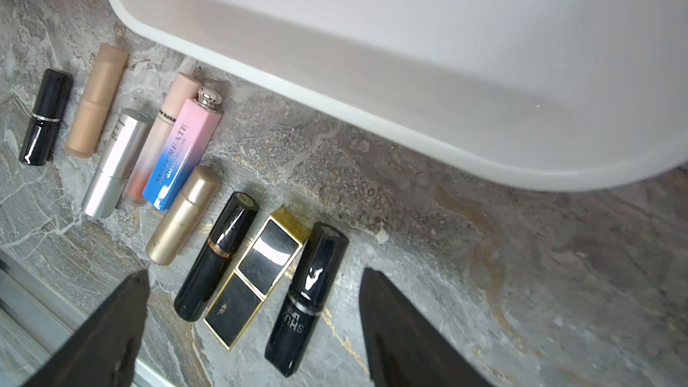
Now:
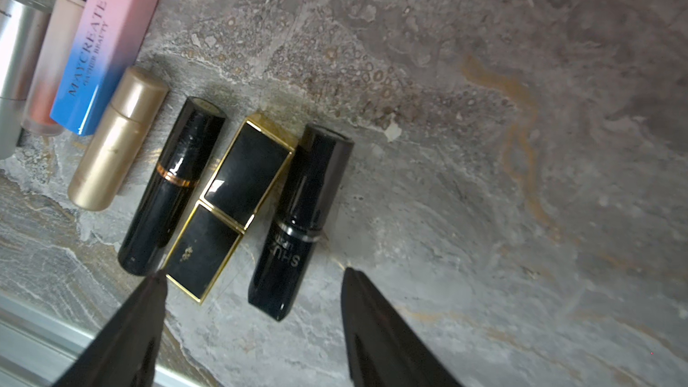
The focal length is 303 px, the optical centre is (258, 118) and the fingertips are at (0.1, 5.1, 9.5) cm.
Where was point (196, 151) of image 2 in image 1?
[235, 232]
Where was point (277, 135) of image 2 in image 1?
[294, 227]
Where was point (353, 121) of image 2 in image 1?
[351, 223]
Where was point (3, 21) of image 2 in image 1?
[121, 129]
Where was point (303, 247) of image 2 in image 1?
[307, 319]
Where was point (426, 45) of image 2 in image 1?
[406, 174]
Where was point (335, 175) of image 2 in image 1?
[333, 265]
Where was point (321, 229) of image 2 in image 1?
[323, 306]
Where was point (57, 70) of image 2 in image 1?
[150, 164]
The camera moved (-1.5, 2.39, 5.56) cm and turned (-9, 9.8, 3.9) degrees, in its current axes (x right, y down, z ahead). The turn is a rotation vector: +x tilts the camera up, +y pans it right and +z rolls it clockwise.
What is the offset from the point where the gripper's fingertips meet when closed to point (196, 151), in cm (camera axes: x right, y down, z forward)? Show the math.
In image 1: (235, 232)
Lens distortion: small, but non-square pixels can throw off triangulation
Depth ~ 12.8 cm
Right of the camera = (x - centre x) * depth / focal length = (196 - 258) * 12.8 / 303 = -2.6 cm
Down from the camera = (y - centre y) * depth / focal length = (151 - 118) * 12.8 / 303 = 1.4 cm
Offset = (right, down, depth) - fingertips = (-2.6, 1.4, 12.8) - (0.1, 5.1, 9.5) = (-2.7, -3.7, 3.3) cm
Between the fingers? no
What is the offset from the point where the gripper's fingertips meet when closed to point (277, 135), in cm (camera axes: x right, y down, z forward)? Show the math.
In image 1: (294, 227)
Lens distortion: small, but non-square pixels can throw off triangulation
Depth ~ 11.8 cm
Right of the camera = (x - centre x) * depth / focal length = (277 - 258) * 11.8 / 303 = 0.7 cm
Down from the camera = (y - centre y) * depth / focal length = (135 - 118) * 11.8 / 303 = 0.7 cm
Offset = (right, down, depth) - fingertips = (0.7, 0.7, 11.8) - (0.1, 5.1, 9.5) = (0.6, -4.4, 2.3) cm
Between the fingers? no
